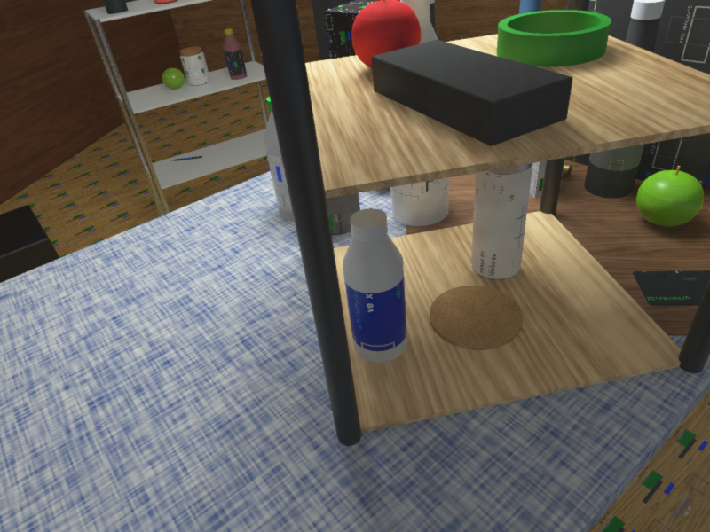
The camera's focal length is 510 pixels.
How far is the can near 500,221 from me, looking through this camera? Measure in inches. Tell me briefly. Around 20.0 inches.
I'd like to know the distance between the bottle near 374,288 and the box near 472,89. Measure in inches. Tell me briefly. Close to 7.0 inches.
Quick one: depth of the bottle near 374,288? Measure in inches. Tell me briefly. Around 16.8 inches.
